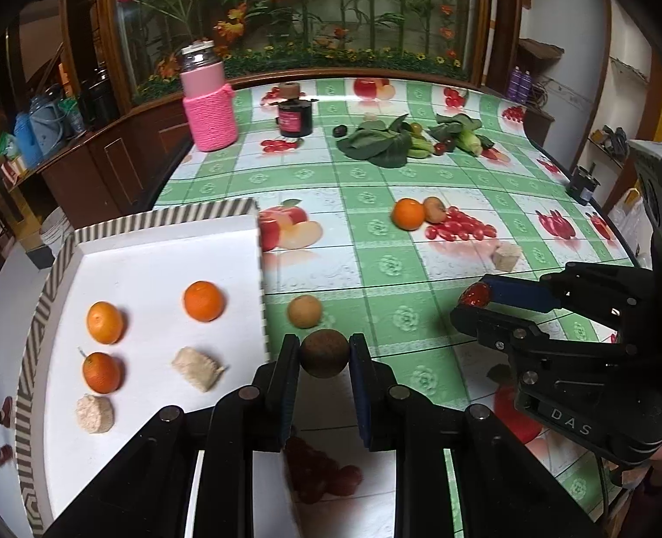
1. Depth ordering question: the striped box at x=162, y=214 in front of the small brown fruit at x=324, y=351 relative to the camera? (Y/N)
N
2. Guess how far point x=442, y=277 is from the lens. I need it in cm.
roughly 22 cm
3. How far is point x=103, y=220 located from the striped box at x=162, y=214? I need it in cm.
roughly 140 cm
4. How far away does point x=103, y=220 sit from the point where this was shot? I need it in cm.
roughly 105 cm
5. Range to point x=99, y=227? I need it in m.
roughly 0.20 m
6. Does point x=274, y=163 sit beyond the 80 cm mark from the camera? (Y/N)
N
